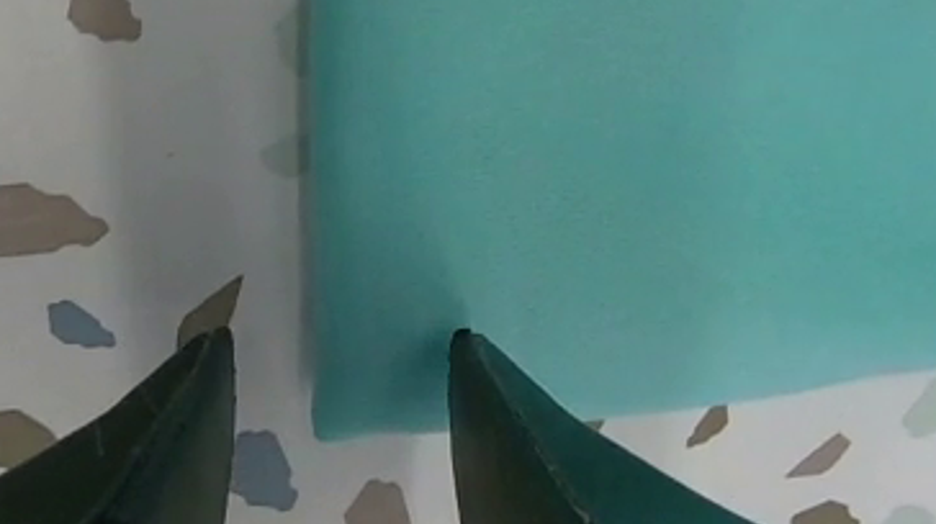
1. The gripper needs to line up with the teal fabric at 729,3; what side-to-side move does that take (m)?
0.061 metres to the right, more or less.
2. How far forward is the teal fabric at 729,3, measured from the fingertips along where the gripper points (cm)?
4.6 centimetres from the fingertips.
